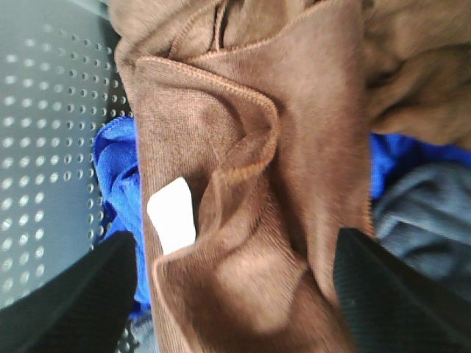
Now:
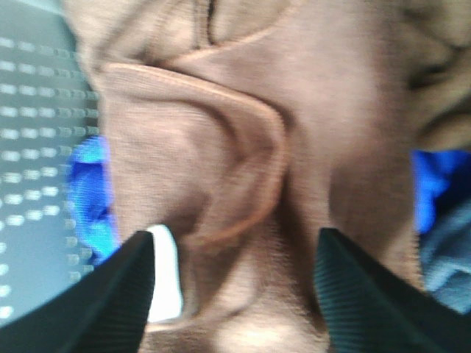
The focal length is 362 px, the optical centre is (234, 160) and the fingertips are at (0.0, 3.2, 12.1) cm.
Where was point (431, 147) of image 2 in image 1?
[382, 130]
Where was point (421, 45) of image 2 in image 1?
[377, 58]
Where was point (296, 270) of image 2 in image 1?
[280, 216]
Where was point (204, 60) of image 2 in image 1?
[215, 59]
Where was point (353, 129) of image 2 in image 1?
[327, 112]
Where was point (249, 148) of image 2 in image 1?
[248, 127]
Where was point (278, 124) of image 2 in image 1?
[272, 110]
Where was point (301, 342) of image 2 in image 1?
[283, 266]
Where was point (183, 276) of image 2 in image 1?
[196, 216]
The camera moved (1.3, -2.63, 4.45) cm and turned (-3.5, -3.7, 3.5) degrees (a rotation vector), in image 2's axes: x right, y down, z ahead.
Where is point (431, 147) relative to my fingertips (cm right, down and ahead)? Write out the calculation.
In image 1: (382, 130)
Lens distortion: small
Without the rotation = (382, 130) rotated by (3.5, 3.7, -3.5) degrees = (408, 96)
Parallax in y = 96 - 147 = -51 px
Pixels from centre = 96 - 160 = -64 px
Depth = (focal length · move down - pixels from centre · move ahead) / parallax = (362 · (-2.63) - (-64) · 4.45) / (-51) = (-952.06 - (-284.8)) / (-51) = -667.26 / (-51) = 13.1 cm
Right of the camera = (x - centre x) · depth / focal length = (431 - 234) · 13.1 / 362 = 7.1 cm
Down from the camera = (y - centre y) · depth / focal length = (147 - 160) · 13.1 / 362 = -0.5 cm
Offset = (right, down, depth) - fingertips = (7.1, -0.5, 13.1) - (0.0, 3.2, 12.1) = (7.1, -3.7, 1.0) cm
Between the fingers? no
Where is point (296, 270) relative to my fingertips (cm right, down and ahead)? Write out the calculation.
In image 1: (280, 216)
Lens distortion: small
Without the rotation = (280, 216) rotated by (3.5, 3.7, -3.5) degrees = (306, 190)
Parallax in y = 190 - 270 = -80 px
Pixels from centre = 190 - 160 = 30 px
Depth = (focal length · move down - pixels from centre · move ahead) / parallax = (362 · (-2.63) - 30 · 4.45) / (-80) = (-952.06 - 133.5) / (-80) = -1085.56 / (-80) = 13.6 cm
Right of the camera = (x - centre x) · depth / focal length = (296 - 234) · 13.6 / 362 = 2.3 cm
Down from the camera = (y - centre y) · depth / focal length = (270 - 160) · 13.6 / 362 = 4.1 cm
Offset = (right, down, depth) - fingertips = (2.3, 4.1, 13.6) - (0.0, 3.2, 12.1) = (2.3, 0.9, 1.5) cm
Between the fingers? maybe
